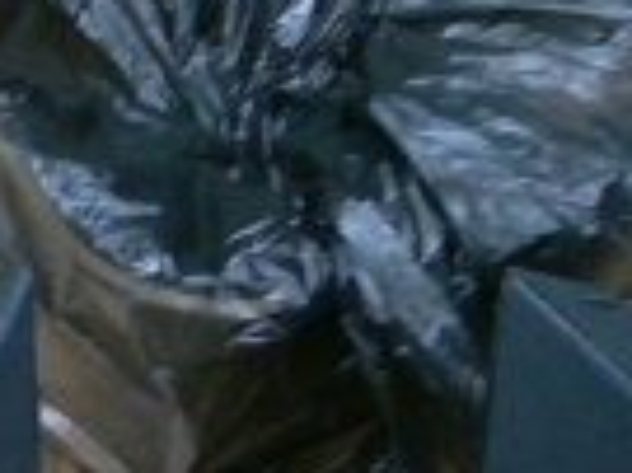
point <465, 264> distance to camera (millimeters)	123
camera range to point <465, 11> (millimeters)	155
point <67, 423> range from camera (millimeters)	151
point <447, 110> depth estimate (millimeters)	135
